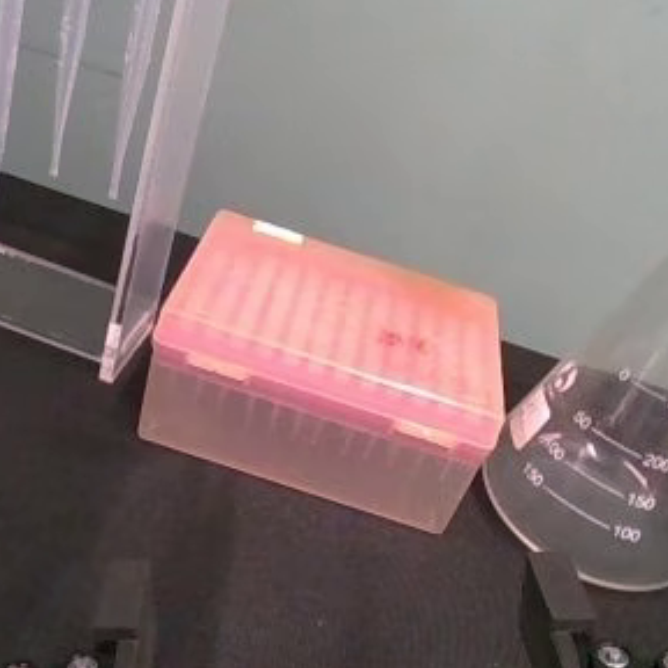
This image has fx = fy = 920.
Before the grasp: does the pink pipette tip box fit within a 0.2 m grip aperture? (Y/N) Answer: Y
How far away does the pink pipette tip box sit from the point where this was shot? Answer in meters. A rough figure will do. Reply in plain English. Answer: From the viewpoint of this photo, the pink pipette tip box is 0.29 m away.
